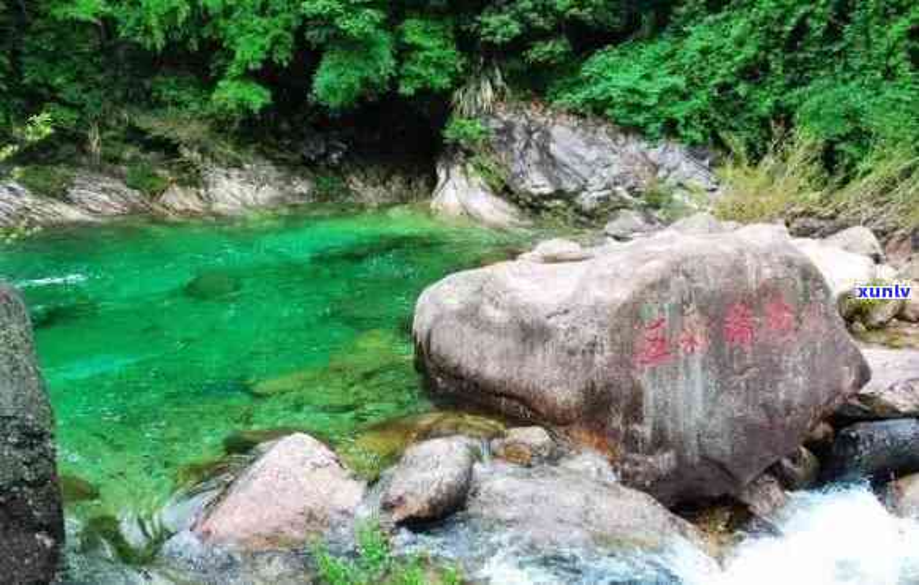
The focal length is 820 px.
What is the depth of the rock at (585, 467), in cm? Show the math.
Endpoints: (558, 460), (619, 478)
True size ≈ 36.5 cm
Apparent size = √((619 − 558)² + (478 − 460)²) = 64 px
Depth = focal length × true size / apparent size = 820 × 36.5 / 64 = 467.7 cm
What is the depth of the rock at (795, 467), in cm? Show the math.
Endpoints: (780, 482), (817, 457)
True size ≈ 27.4 cm
Apparent size = √((817 − 780)² + (482 − 457)²) = 45 px
Depth = focal length × true size / apparent size = 820 × 27.4 / 45 = 499.3 cm
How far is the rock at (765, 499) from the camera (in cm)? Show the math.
Endpoints: (748, 511), (779, 481)
True size ≈ 25.2 cm
Apparent size = √((779 − 748)² + (511 − 481)²) = 43 px
Depth = focal length × true size / apparent size = 820 × 25.2 / 43 = 480.6 cm
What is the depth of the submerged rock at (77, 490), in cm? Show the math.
Endpoints: (61, 489), (98, 489)
True size ≈ 21.0 cm
Apparent size = 98 − 61 = 37 px
Depth = focal length × true size / apparent size = 820 × 21.0 / 37 = 465.4 cm
